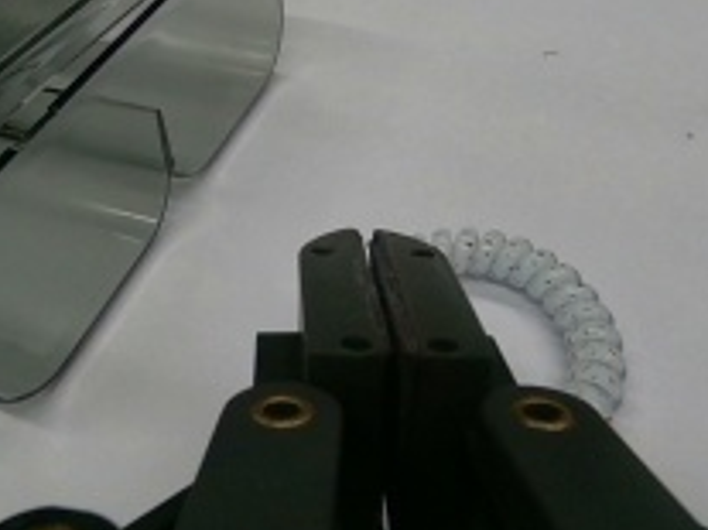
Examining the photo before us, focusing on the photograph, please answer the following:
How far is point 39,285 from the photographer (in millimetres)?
120

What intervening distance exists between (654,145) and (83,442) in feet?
0.445

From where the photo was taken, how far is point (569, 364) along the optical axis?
5.15 inches

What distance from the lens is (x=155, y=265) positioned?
5.85 inches

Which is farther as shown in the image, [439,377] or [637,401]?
[637,401]

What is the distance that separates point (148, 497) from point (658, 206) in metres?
0.115

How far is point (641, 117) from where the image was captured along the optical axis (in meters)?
0.179

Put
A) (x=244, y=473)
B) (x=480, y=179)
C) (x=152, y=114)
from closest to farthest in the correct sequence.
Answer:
(x=244, y=473), (x=152, y=114), (x=480, y=179)

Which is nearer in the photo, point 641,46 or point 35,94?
point 35,94

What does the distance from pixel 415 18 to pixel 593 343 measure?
11.8 cm

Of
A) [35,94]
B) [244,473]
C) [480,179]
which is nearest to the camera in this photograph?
[244,473]

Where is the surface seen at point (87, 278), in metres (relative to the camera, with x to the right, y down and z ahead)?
(-0.049, 0.003, 0.134)

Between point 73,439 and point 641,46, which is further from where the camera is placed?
point 641,46

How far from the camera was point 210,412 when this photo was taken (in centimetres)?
12.5

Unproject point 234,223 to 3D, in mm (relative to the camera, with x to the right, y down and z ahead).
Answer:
(-26, -9, 156)

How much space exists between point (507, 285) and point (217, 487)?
9.5 centimetres

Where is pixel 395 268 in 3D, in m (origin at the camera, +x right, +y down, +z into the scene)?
(0.005, 0.000, 0.093)

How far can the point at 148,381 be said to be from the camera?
5.10 inches

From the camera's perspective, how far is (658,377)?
130mm

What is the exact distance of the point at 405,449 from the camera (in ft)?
0.251

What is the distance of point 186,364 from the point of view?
132mm

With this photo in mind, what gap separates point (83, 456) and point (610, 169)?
122mm

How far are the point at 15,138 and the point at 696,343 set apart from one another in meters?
0.118
